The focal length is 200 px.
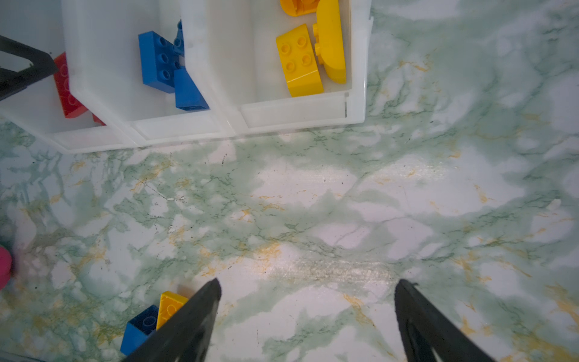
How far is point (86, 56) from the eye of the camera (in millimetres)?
173

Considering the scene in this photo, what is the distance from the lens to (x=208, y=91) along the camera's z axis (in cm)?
16.1

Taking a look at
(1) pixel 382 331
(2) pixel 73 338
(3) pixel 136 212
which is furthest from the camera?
(2) pixel 73 338

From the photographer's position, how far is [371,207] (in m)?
0.201

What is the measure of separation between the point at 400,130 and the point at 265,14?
17.9 centimetres

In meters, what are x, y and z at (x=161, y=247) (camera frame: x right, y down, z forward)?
(-0.185, 0.086, 0.262)

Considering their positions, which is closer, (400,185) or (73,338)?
(400,185)

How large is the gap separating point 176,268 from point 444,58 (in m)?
0.364

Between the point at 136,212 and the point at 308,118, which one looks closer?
the point at 308,118

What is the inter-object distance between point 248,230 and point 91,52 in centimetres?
20.7

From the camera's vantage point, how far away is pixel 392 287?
200 mm

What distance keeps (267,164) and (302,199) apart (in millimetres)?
54

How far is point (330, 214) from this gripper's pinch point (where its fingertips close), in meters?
0.120

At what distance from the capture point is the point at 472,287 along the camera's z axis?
7.25 inches

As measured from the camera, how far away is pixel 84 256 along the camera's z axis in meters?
0.294

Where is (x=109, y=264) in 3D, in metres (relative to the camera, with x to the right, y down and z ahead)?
(-0.275, 0.116, 0.284)

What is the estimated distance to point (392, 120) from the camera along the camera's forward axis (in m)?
0.194

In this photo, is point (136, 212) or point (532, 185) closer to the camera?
point (532, 185)

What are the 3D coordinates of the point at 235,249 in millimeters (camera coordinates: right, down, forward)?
(-81, 81, 238)

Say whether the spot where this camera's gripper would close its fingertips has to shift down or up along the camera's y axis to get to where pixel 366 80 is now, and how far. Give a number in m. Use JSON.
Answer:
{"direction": "up", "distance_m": 0.114}

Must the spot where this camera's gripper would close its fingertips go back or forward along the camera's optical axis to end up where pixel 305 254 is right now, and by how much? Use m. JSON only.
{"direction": "forward", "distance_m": 0.124}

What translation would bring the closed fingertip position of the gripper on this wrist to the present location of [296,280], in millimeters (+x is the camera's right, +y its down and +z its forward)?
(-8, 56, 127)

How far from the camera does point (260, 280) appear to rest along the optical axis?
0.760 feet

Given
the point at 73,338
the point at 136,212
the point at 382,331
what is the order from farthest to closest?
the point at 73,338, the point at 136,212, the point at 382,331

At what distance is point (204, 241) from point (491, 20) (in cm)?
35.3

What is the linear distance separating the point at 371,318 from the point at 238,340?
0.521ft

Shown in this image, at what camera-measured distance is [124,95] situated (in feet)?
0.656
